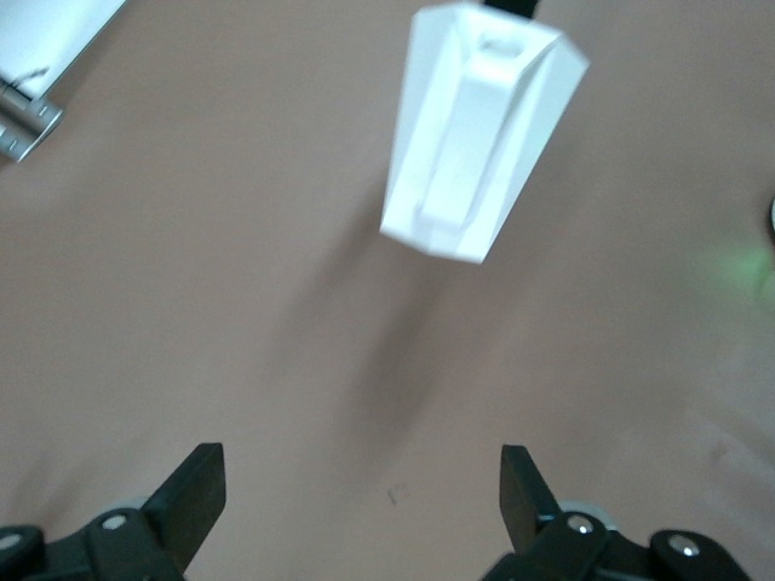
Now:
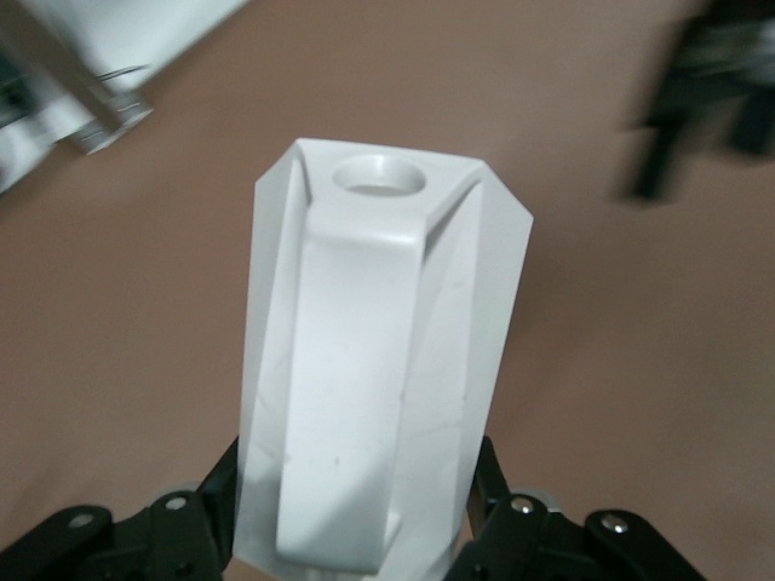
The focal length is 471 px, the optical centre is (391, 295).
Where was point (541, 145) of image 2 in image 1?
hidden
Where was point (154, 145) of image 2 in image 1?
[73, 147]
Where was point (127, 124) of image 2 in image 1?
[47, 128]
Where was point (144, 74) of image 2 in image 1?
[48, 76]
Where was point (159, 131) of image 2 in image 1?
[75, 132]
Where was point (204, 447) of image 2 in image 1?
[179, 415]
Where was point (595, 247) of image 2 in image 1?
hidden
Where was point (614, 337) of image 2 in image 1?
[536, 249]
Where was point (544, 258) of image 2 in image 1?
hidden
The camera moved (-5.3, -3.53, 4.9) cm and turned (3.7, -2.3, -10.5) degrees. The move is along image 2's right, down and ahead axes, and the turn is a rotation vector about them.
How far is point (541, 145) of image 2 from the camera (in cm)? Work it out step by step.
In image 1: hidden, so can't triangulate
Depth by eye: about 63.7 cm
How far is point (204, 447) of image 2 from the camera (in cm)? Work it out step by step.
In image 1: (179, 415)
Lens distortion: small
Without the rotation = (179, 415) rotated by (-3.7, 2.3, 10.5) degrees = (177, 406)
Parallax in y = 406 - 447 = -41 px
Pixels from centre = 406 - 295 = 111 px
Depth = (focal length * move down - pixels from centre * move ahead) / parallax = (471 * (-3.53) - 111 * 4.9) / (-41) = (-1662.63 - 543.9) / (-41) = -2206.53 / (-41) = 53.8 cm
